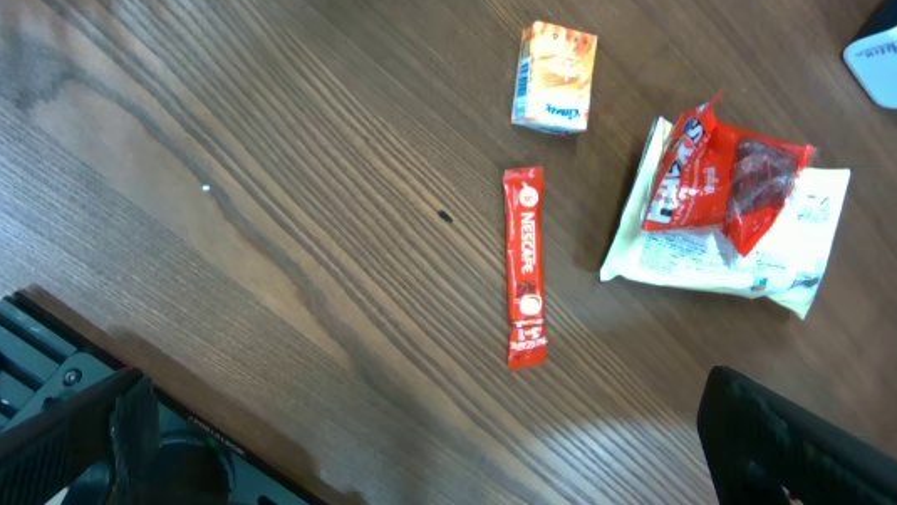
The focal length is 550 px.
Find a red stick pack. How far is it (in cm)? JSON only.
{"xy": [525, 180], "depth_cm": 41.3}
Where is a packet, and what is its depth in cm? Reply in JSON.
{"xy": [731, 168], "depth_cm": 39.5}
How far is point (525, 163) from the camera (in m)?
0.424
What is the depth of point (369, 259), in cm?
39.2
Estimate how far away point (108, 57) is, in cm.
33.7
